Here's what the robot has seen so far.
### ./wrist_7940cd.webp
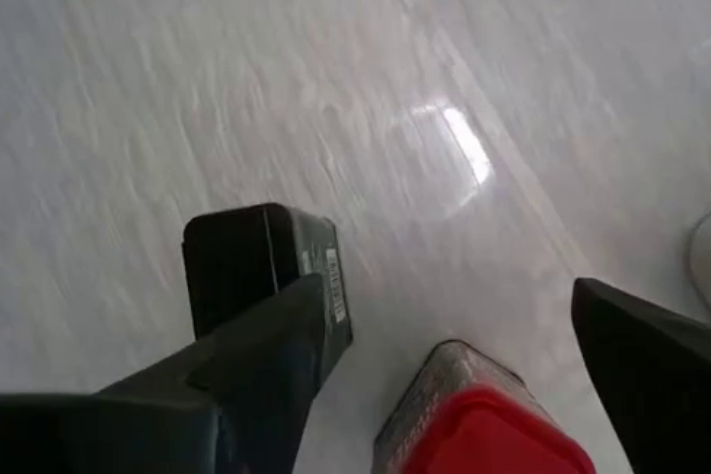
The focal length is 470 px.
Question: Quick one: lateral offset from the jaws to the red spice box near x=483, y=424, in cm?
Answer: right by 1.0 centimetres

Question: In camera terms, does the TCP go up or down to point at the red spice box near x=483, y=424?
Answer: down

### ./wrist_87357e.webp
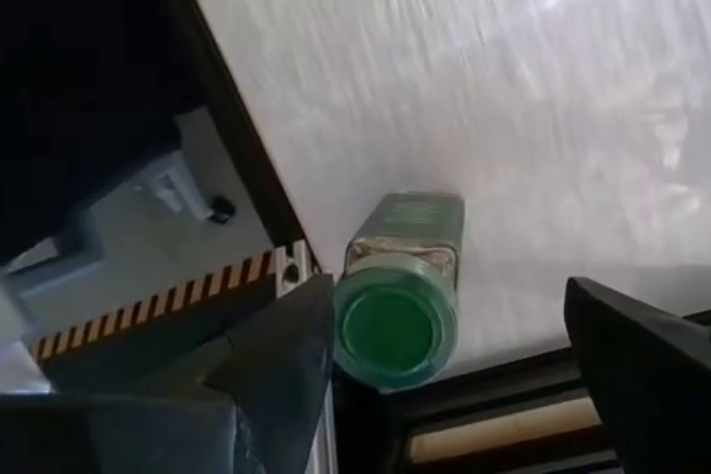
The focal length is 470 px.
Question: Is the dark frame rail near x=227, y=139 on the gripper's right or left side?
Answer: left

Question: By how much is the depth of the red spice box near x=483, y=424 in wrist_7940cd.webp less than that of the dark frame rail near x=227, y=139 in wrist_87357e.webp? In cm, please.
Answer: 13.0 centimetres

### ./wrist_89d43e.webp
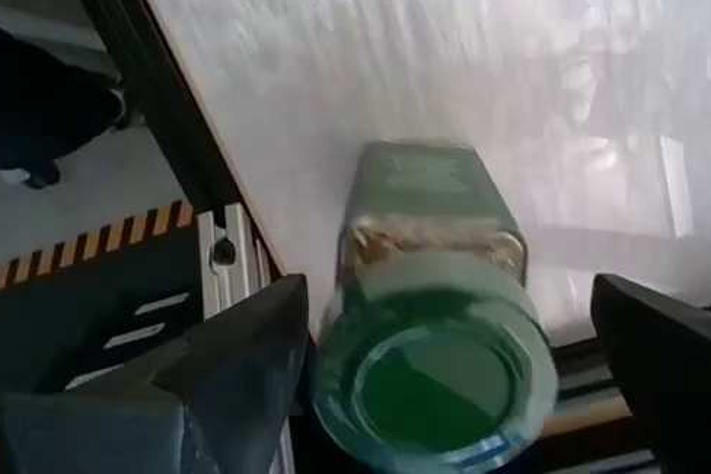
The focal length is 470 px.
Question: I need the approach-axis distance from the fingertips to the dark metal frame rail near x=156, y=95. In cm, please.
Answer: ~8.2 centimetres

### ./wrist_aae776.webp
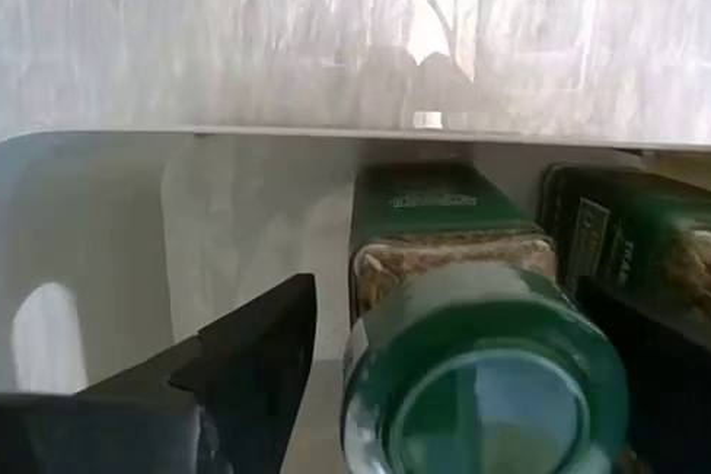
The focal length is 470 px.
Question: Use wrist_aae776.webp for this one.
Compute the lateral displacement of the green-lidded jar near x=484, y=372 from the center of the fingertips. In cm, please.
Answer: right by 0.1 centimetres

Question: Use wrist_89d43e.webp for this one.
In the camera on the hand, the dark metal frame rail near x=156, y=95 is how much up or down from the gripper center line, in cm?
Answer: up by 3.6 centimetres

